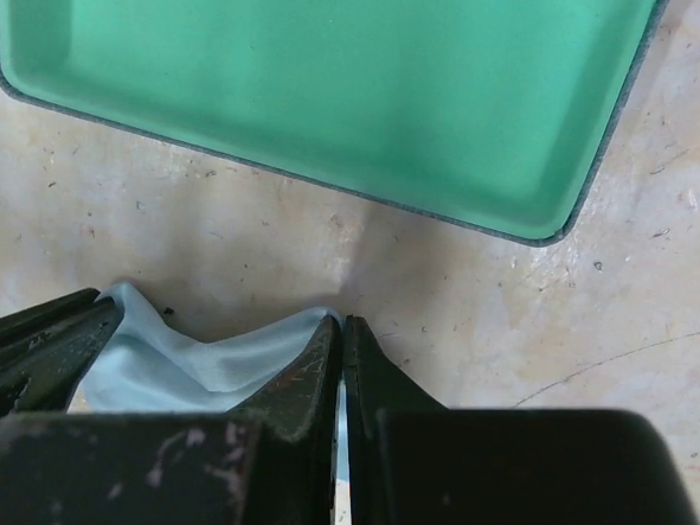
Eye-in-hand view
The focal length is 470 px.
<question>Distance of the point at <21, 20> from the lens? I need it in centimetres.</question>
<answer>about 12.7 centimetres</answer>
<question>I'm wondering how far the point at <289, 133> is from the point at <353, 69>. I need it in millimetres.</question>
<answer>about 25 millimetres</answer>
